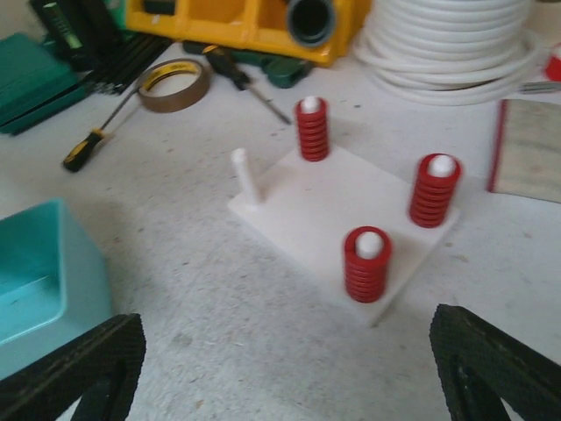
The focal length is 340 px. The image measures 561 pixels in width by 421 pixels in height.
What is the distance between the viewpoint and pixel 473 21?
1.029 ft

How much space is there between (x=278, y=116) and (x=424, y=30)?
0.171 m

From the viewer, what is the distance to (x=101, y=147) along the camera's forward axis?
16.04 inches

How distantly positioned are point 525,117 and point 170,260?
358mm

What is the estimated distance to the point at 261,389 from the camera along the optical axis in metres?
0.224

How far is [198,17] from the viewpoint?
1.634 feet

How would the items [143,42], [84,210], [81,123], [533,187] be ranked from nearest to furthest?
[533,187], [84,210], [81,123], [143,42]

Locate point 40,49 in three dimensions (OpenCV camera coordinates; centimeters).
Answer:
(-34.2, -23.0, 48.5)

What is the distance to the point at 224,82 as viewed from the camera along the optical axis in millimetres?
457

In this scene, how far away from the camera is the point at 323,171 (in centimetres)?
31.7

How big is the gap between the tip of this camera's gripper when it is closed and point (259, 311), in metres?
0.168

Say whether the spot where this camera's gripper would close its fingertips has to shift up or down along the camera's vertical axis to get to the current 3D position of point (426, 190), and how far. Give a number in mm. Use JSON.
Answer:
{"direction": "up", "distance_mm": 46}

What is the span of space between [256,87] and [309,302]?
0.971 feet

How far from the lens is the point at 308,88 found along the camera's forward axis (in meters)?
0.422

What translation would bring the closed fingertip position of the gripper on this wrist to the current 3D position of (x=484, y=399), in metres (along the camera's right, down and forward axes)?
(0.047, 0.011, -0.018)

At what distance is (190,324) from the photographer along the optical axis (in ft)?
0.845

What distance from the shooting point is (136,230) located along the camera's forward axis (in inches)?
12.67

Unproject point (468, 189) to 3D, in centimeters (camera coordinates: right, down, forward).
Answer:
(16.8, -1.8, 29.7)

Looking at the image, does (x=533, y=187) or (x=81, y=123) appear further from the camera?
(x=81, y=123)

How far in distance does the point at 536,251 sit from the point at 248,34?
39.7 centimetres

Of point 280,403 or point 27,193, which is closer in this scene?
point 280,403

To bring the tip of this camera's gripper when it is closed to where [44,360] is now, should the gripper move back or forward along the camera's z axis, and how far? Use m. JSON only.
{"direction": "back", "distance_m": 0.030}

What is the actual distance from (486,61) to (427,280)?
244 mm

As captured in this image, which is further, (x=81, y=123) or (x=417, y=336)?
(x=81, y=123)

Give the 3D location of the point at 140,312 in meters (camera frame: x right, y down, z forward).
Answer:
(-0.109, 0.082, 0.269)

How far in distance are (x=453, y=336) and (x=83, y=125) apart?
48.3 cm

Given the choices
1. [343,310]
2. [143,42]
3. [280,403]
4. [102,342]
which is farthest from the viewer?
[143,42]
